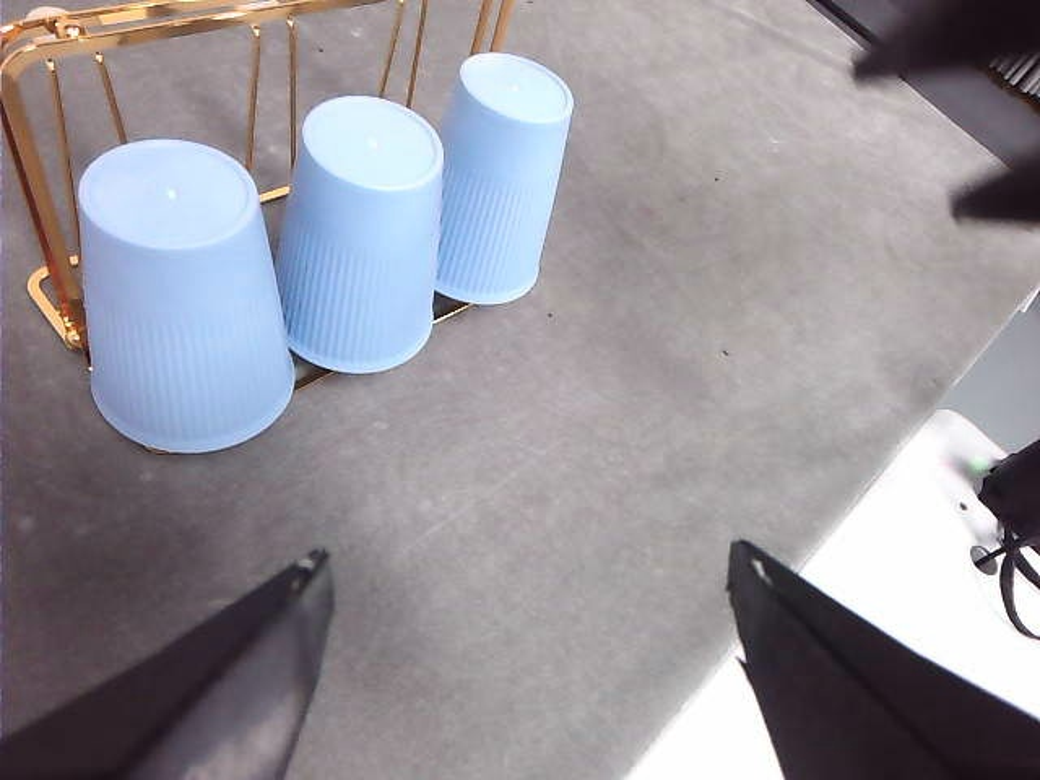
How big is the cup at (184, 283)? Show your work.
Actual size ≈ 12.5 cm
Endpoints: (173, 140), (198, 451)
Apparent size = √((198 - 173)² + (451 - 140)²) = 312 px
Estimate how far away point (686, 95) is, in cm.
68.1
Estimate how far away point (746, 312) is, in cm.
54.6
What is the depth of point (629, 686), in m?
0.365
